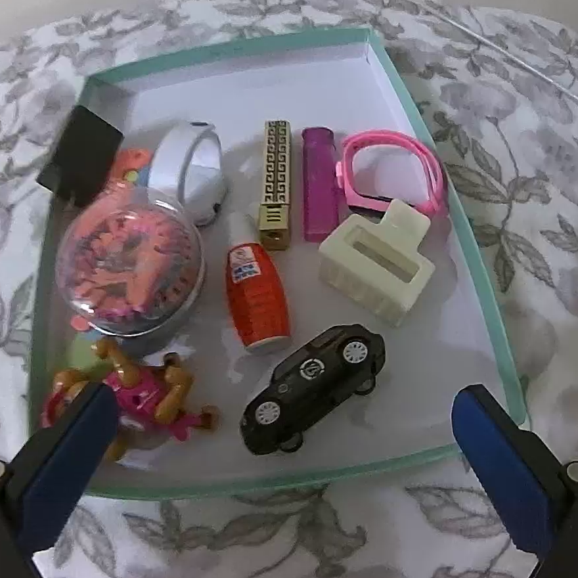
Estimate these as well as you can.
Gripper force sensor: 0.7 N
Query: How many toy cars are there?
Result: Just one.
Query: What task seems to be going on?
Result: The gripper seems to be reaching over a tray of small items, perhaps to pick one up.
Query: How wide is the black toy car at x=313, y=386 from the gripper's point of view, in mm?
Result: about 30 mm
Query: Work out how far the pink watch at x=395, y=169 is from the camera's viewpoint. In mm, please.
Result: about 241 mm
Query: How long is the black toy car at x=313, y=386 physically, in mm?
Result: about 72 mm
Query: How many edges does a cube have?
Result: Twelve edges.
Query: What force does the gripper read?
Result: The gripper force sensor reads 0.7 N.
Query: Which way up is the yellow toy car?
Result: The toy car is black, and it's on its side.
